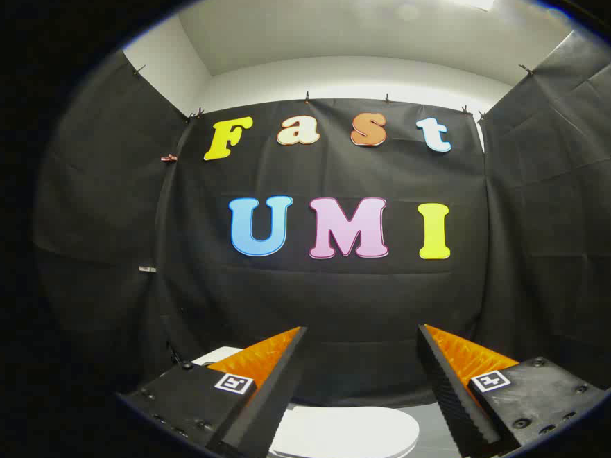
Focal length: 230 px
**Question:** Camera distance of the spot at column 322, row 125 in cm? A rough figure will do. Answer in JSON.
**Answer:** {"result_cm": 127}

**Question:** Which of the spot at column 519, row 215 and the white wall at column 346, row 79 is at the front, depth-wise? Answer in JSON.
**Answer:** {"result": "spot at column 519, row 215"}

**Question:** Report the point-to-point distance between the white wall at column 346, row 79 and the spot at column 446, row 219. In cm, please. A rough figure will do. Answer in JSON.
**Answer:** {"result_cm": 149}

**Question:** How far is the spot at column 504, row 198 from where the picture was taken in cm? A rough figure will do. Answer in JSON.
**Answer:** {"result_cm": 88}

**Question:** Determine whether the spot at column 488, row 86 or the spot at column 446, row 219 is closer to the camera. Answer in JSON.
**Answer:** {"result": "spot at column 446, row 219"}

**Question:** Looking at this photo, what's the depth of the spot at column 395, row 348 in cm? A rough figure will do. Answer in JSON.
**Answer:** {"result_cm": 88}

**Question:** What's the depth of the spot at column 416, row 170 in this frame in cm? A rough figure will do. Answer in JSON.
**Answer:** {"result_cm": 113}

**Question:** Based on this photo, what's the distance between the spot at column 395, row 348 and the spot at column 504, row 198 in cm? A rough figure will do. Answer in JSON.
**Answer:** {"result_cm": 110}

